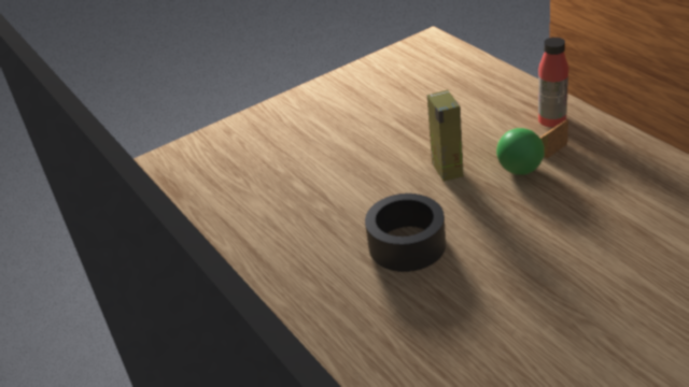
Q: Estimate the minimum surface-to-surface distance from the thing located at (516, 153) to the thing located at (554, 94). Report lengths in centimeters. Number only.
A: 8.5
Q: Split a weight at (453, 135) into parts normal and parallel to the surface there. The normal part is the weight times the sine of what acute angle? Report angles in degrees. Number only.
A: 0
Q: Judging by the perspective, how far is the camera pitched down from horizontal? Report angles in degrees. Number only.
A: 37
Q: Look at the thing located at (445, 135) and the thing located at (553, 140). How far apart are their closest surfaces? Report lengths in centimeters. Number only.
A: 10.7
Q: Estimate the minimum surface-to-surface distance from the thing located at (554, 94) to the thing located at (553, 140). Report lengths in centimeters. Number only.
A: 2.0
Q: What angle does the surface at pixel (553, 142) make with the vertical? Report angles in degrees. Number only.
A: 0
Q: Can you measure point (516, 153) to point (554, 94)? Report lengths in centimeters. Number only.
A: 14.9
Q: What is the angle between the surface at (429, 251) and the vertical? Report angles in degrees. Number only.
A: 0
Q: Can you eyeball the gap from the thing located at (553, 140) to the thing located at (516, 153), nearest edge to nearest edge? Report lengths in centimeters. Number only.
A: 1.3
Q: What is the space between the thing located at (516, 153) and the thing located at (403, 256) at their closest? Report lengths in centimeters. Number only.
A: 13.7
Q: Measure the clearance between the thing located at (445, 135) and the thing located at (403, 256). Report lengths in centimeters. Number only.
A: 9.2
